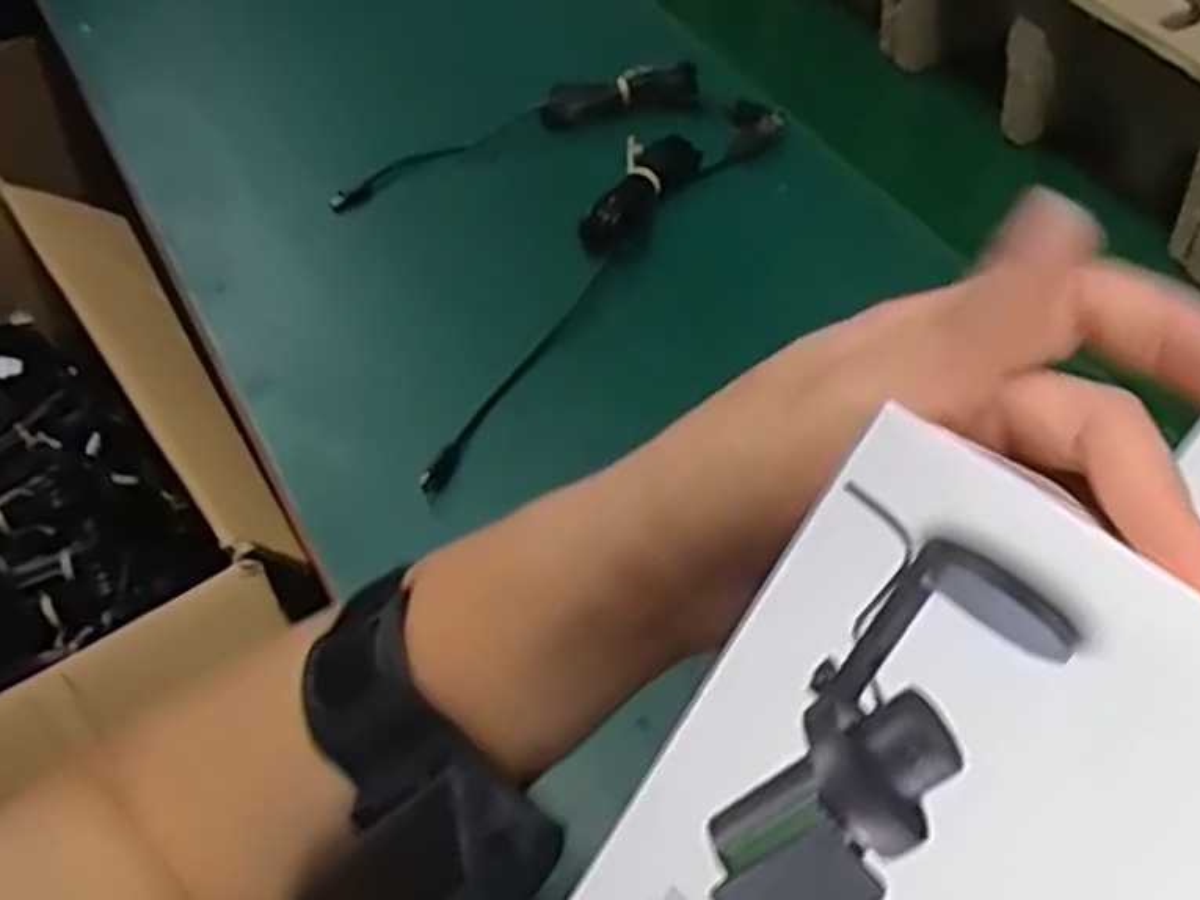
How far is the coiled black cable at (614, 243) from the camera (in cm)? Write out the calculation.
Endpoints: (779, 110), (419, 485)
Actual span ≈ 25.9 cm
Span in the image = √((779 − 419)² + (485 − 110)²) = 520 px
Focal length ≈ 1130 px
Distance from the camera = focal length × actual span / span in the image = 1130 × 25.9 / 520 = 56.3 cm
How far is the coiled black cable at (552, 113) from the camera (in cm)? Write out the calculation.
Endpoints: (331, 197), (699, 91)
Actual span ≈ 21.6 cm
Span in the image = √((699 − 331)² + (197 − 91)²) = 383 px
Distance from the camera = focal length × actual span / span in the image = 1130 × 21.6 / 383 = 63.7 cm
